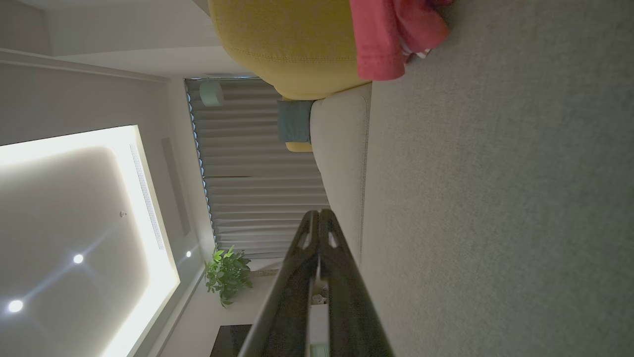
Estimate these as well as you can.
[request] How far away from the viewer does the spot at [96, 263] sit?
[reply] 240 cm or so.
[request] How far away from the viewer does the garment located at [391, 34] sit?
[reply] 17 cm or so.
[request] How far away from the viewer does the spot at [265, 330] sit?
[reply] 6 cm or so.
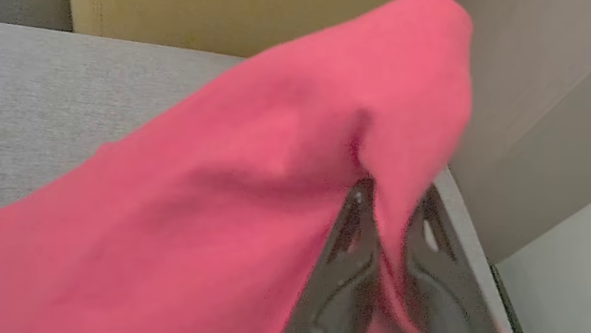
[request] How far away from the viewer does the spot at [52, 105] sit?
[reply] 29 cm or so.
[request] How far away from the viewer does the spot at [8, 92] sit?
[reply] 29 cm or so.
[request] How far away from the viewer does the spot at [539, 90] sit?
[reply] 33 cm or so.
